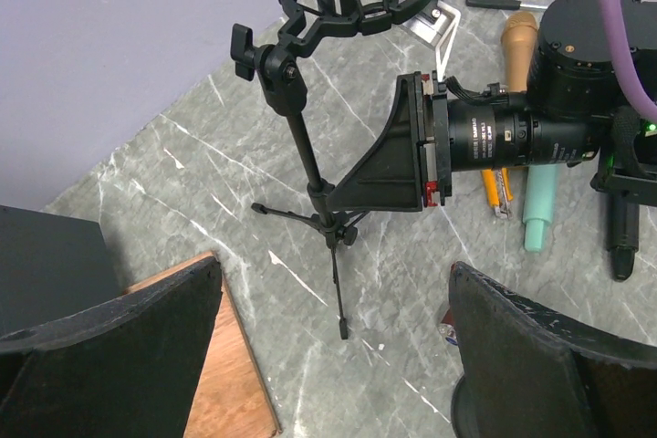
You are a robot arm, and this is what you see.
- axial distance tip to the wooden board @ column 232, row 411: 0.02 m
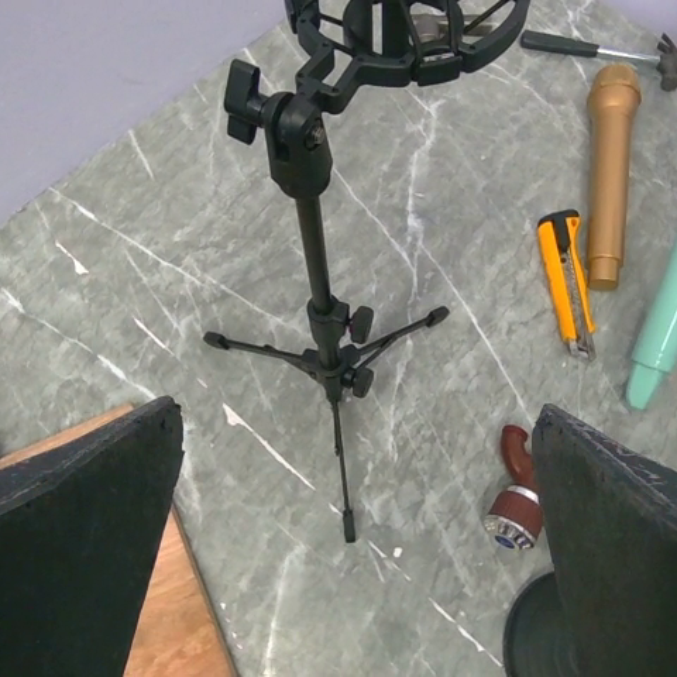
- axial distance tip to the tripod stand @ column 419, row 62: 0.14 m
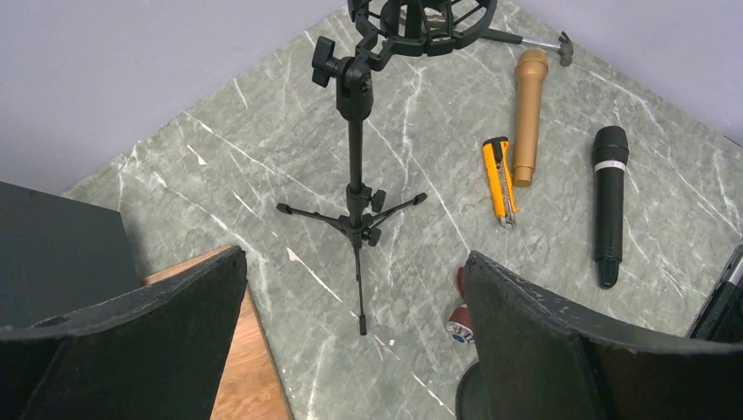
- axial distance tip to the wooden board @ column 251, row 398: 0.02 m
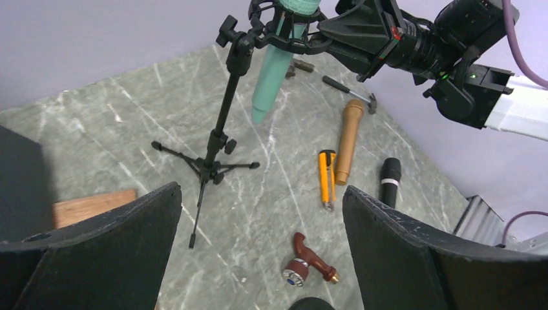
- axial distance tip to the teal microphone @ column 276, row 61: 0.21 m
